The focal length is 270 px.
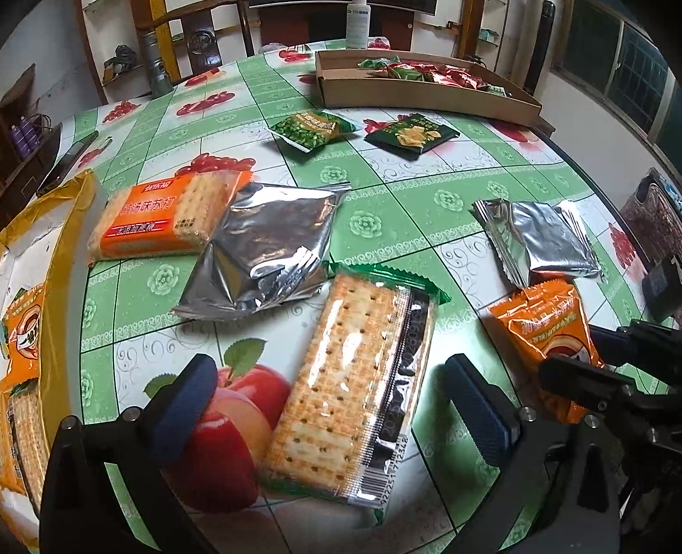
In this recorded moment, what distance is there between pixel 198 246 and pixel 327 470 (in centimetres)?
12.8

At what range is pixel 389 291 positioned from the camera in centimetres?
11.2

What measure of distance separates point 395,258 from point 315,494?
0.12 m

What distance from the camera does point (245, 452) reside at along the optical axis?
3.52 inches

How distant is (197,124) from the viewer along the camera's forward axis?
0.793 feet

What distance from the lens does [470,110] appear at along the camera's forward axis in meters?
0.26

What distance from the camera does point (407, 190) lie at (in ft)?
0.58

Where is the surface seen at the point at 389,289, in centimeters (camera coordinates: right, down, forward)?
(2.1, 0.5, 11.3)

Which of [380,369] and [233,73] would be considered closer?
[380,369]

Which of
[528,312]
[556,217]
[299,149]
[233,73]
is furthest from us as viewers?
[233,73]

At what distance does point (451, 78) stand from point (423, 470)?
0.42m

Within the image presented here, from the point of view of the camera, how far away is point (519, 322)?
10.8cm

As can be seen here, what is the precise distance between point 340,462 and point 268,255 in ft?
0.29

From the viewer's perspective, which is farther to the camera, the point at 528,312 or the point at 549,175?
the point at 549,175

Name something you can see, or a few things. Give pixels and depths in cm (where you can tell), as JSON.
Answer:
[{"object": "spray bottle", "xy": [358, 19]}, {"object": "cardboard tray", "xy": [422, 97], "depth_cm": 24.4}, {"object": "yellow bag", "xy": [34, 271]}, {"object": "tablecloth", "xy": [430, 197], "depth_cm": 17.6}, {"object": "orange cracker pack", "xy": [168, 215], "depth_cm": 13.4}]

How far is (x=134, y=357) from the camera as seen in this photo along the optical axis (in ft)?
0.35

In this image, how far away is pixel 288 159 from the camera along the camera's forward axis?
194 millimetres

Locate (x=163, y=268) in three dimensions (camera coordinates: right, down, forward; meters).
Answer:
(-0.107, -0.006, 0.136)
